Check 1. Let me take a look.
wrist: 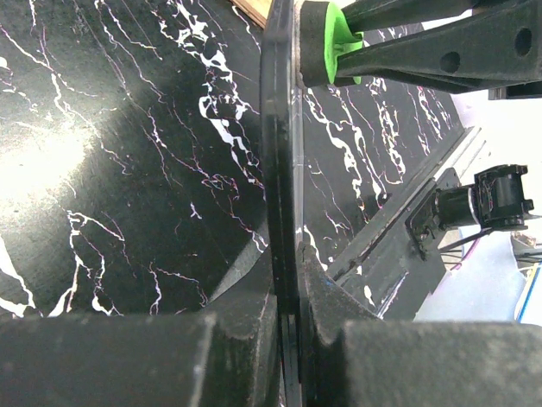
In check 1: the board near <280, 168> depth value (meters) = 0.071
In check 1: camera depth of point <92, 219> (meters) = 0.269
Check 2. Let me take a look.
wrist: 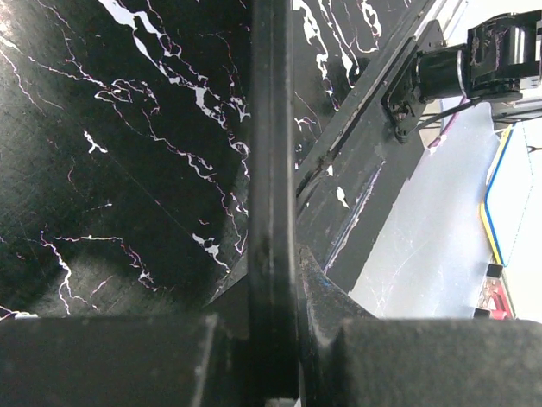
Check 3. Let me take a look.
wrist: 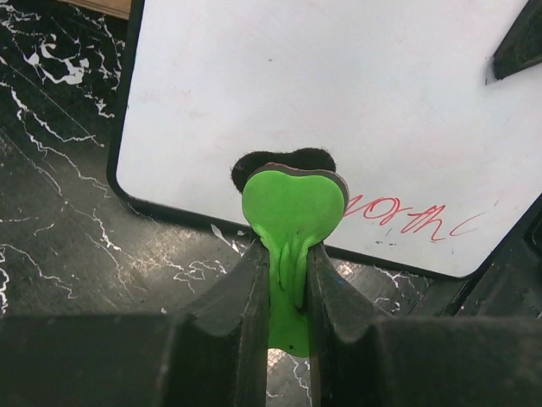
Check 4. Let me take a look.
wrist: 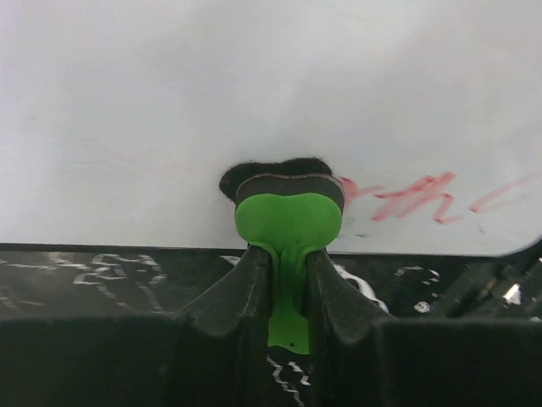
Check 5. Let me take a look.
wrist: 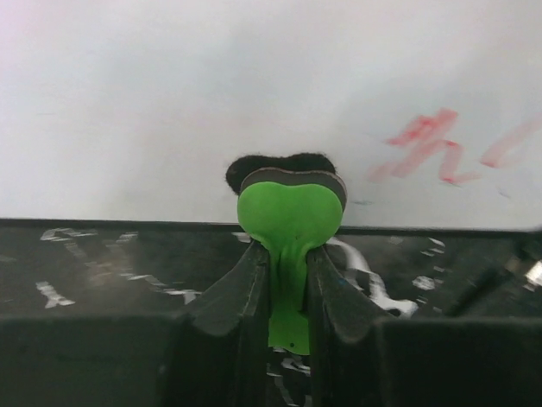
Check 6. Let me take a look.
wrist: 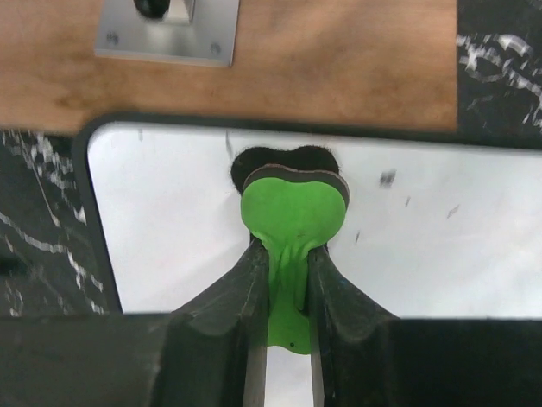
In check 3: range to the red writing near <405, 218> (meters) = 0.269
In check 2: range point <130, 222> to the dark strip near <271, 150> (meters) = 0.189
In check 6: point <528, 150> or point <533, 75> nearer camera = point <528, 150>
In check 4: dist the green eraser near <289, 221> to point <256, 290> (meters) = 0.033
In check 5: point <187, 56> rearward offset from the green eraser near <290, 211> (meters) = 0.032
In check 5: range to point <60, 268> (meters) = 0.173
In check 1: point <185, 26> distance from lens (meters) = 0.345
